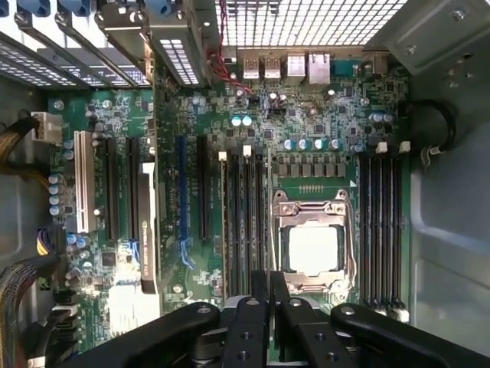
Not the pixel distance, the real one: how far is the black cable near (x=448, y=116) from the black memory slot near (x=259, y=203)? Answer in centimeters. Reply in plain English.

About 15.9cm apart.

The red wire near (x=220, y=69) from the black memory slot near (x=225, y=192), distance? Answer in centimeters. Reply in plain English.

About 10.4cm, straight-line.

